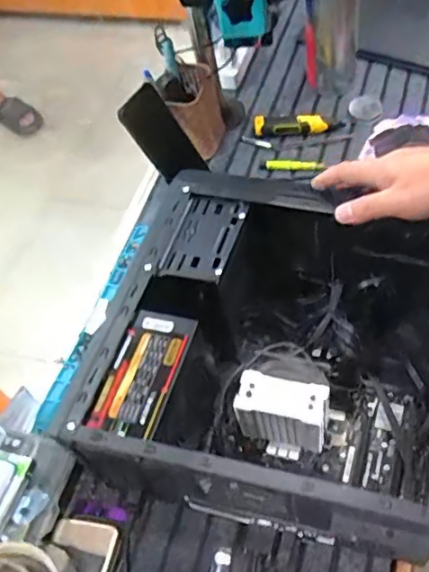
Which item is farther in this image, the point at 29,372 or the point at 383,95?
the point at 29,372

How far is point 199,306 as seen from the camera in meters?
0.690

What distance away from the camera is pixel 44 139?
2638 millimetres

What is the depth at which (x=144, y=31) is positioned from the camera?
274.8 cm

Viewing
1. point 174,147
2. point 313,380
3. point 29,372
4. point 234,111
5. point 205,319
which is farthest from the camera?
point 29,372

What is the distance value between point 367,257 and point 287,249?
10.1 cm

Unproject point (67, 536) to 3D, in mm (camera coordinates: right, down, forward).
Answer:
(-156, 269, 604)

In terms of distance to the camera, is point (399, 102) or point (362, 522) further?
point (399, 102)

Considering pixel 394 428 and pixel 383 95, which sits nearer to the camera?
pixel 394 428

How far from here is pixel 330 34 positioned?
3.079ft

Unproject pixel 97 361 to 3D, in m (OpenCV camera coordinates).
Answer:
(-0.107, 0.073, 0.545)

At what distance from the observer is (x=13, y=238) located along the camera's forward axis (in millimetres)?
2288

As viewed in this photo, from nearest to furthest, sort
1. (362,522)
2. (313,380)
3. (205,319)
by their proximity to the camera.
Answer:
(362,522)
(313,380)
(205,319)

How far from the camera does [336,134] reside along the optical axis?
3.040ft

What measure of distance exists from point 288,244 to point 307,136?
12.05 inches

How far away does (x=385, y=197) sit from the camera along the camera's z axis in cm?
52.9

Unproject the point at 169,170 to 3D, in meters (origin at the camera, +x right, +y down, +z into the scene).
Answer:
(-0.062, -0.170, 0.897)

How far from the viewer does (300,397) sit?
0.519 metres

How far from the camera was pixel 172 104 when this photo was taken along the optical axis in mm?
880

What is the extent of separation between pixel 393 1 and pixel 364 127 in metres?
0.395

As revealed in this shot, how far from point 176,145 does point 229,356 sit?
1.200ft

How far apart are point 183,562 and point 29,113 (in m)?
2.332

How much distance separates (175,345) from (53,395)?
0.833ft
